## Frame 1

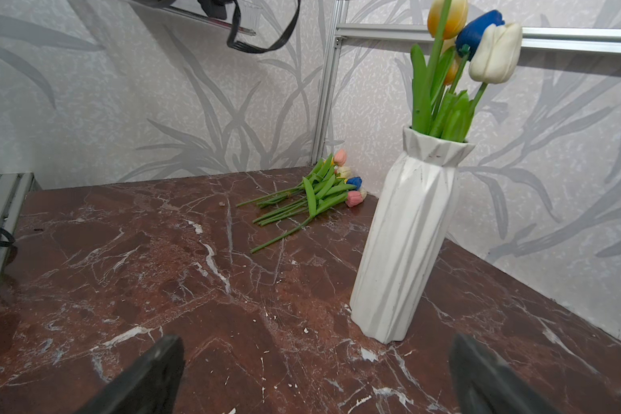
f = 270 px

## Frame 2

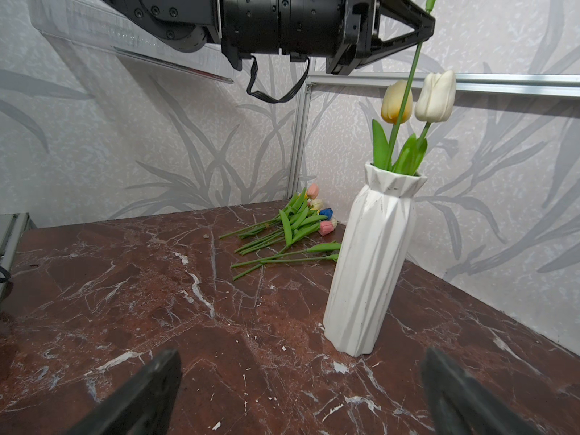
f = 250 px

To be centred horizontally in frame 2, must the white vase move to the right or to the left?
Left

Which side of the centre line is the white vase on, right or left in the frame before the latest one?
Right

